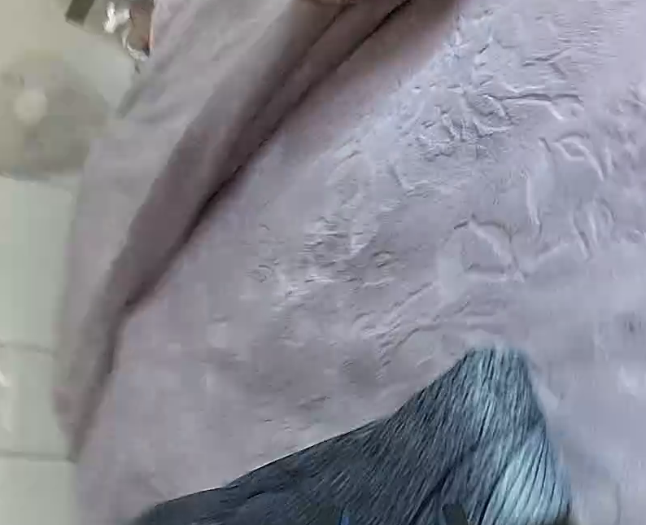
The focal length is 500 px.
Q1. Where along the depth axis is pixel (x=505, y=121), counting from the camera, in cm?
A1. 22.3 centimetres from the camera.

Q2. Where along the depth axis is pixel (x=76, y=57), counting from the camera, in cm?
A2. 165.5 centimetres from the camera.

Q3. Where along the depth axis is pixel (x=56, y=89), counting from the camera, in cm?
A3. 166.0 centimetres from the camera.

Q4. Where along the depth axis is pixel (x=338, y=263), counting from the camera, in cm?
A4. 29.0 centimetres from the camera.

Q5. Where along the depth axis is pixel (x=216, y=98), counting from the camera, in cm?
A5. 37.5 centimetres from the camera.

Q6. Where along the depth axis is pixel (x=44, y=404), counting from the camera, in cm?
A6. 144.2 centimetres from the camera.

